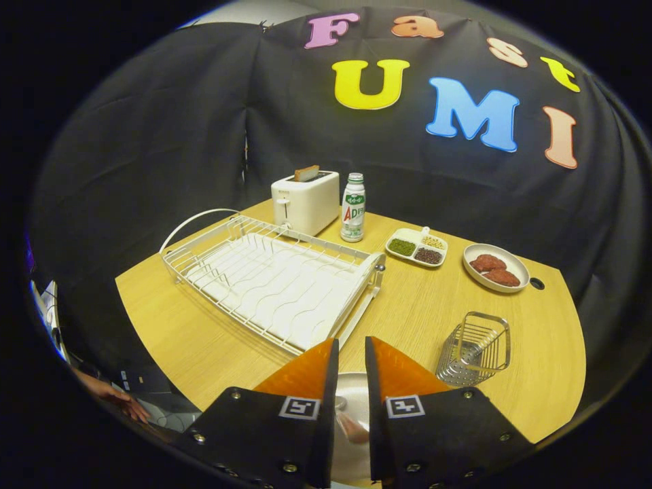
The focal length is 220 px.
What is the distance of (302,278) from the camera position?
43.4cm

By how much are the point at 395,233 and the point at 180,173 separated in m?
0.84

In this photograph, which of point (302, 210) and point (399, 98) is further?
point (399, 98)

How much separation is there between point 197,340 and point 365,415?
0.29 metres

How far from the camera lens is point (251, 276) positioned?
0.44 meters

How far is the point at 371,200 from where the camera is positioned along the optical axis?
843mm

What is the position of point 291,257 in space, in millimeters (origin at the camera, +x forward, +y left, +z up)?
(501, 78, -34)

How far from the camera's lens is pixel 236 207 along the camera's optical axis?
1023 millimetres

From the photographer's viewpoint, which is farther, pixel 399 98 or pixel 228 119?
pixel 228 119

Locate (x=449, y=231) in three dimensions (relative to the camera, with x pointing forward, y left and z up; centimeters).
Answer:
(75.7, -47.0, 6.3)

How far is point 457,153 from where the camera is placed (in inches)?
24.24

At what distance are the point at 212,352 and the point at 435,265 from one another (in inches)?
19.75

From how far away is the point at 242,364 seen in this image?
0.27m

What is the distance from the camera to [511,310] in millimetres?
336

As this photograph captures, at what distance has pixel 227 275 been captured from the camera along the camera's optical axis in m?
0.43

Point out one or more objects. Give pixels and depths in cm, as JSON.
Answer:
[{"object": "dish rack", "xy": [274, 278], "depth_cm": 43.2}, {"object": "basket", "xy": [475, 350], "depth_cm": 25.4}]

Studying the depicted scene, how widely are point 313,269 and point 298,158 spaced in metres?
0.64

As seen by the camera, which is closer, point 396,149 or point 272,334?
point 272,334
